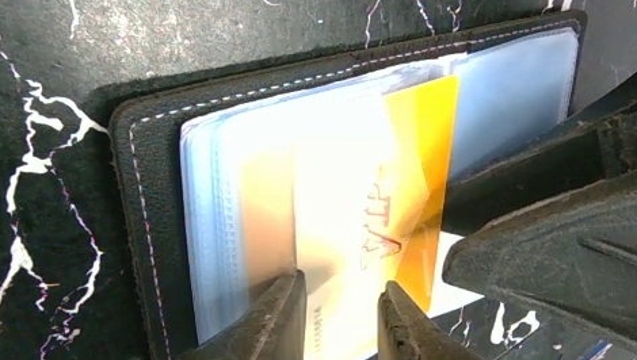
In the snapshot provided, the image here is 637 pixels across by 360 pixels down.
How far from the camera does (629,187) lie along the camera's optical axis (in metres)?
0.138

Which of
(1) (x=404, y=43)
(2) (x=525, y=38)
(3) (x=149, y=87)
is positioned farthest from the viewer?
(2) (x=525, y=38)

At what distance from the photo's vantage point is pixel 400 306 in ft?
0.380

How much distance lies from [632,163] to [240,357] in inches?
5.46

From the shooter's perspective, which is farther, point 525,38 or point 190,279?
point 525,38

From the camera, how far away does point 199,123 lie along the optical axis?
0.119 metres

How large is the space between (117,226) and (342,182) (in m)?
0.054

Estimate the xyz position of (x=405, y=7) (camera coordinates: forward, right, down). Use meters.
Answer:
(0.149, 0.022, -0.043)

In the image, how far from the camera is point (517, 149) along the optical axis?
178 mm

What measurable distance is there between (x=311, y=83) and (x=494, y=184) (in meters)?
0.073

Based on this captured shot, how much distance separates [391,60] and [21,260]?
9.4 centimetres

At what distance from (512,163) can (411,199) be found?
35 millimetres

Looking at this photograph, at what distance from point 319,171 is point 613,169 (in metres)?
0.094

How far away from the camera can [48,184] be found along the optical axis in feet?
0.371

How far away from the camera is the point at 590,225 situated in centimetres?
14.2

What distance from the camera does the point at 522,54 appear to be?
0.571ft

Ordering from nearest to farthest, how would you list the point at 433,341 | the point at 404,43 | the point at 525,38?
the point at 433,341
the point at 404,43
the point at 525,38

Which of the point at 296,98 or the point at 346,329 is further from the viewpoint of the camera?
the point at 346,329

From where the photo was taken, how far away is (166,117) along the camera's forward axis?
0.390ft

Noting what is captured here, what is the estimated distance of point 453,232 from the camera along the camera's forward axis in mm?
184

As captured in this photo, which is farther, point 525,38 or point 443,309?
point 443,309

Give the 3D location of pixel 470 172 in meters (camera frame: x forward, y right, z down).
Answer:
(0.181, 0.048, -0.002)

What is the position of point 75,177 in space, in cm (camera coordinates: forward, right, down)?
(11.6, -4.7, 0.0)
